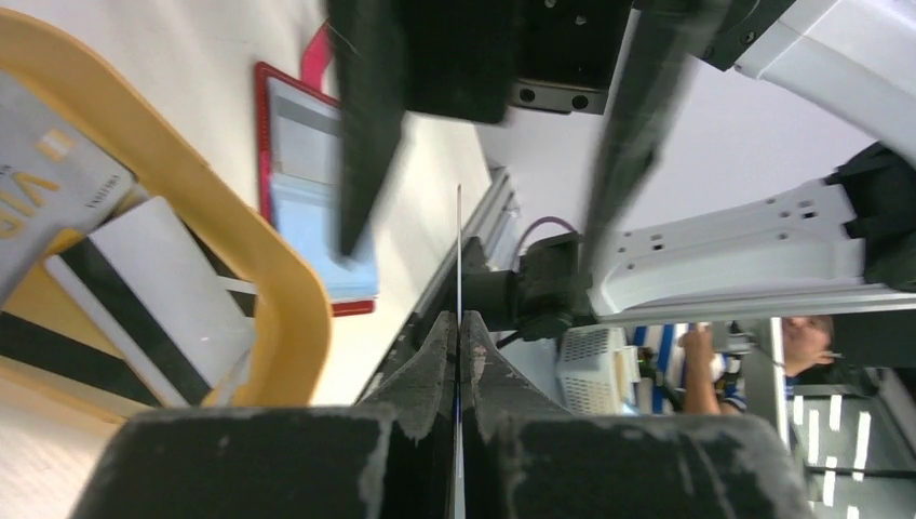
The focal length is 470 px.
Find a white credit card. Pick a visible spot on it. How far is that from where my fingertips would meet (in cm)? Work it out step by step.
Where the fingertips would meet: pixel (459, 319), depth ≈ 14.9 cm
White credit card: pixel (138, 276), depth ≈ 19.1 cm
Forward = object depth - fingertip depth = 19.1 - 14.9 = 4.2 cm
Right of the fingertips ≈ -13.3 cm
Down from the fingertips ≈ -1.2 cm
Total distance = sqrt(forward^2 + right^2 + down^2) = sqrt(4.2^2 + (-13.3)^2 + (-1.2)^2) = 14.0 cm
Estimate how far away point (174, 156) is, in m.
0.193
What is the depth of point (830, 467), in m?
3.999
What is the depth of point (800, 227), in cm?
33.6
